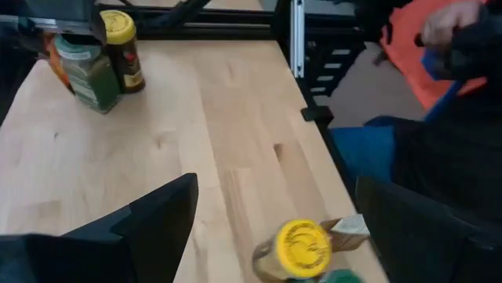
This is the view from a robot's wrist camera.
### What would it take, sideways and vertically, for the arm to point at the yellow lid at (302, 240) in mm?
right 33, then down 99

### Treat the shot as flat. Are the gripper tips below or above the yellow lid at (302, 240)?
above

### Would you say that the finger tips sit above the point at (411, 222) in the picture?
yes

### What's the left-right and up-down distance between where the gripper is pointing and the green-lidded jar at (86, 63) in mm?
left 203, then up 44

